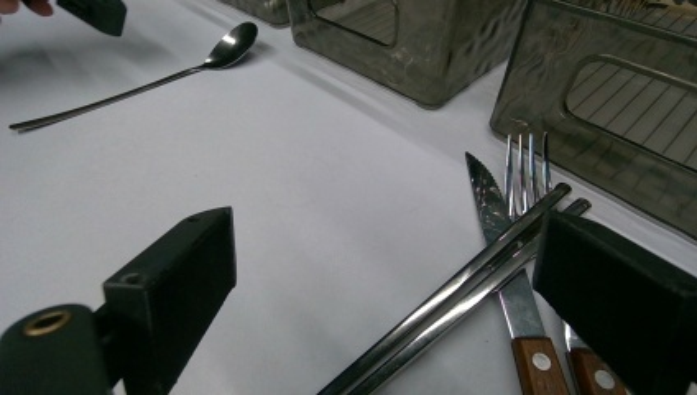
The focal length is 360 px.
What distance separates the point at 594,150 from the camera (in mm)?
169

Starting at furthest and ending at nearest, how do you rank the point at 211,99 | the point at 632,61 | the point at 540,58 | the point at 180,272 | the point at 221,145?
the point at 211,99 > the point at 221,145 > the point at 540,58 > the point at 632,61 > the point at 180,272

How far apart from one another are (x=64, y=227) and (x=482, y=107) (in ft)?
0.822

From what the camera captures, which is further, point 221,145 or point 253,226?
point 221,145

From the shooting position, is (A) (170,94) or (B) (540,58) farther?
(A) (170,94)

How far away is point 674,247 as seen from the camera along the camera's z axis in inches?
6.24

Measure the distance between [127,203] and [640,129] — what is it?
0.295m

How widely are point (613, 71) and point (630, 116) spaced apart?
0.051 meters

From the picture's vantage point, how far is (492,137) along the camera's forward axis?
21.1 centimetres

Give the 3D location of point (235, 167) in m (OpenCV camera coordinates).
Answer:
(-0.065, -0.018, 0.208)

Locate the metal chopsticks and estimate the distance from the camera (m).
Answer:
[461,300], 0.143 m

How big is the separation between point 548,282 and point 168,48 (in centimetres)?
34.1

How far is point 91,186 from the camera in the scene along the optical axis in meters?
0.205

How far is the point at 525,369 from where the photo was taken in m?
0.123

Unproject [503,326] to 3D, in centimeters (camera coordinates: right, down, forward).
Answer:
(6.2, 5.1, 14.1)

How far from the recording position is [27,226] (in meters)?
0.189

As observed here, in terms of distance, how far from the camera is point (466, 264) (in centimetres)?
15.8

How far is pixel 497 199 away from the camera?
0.586 feet
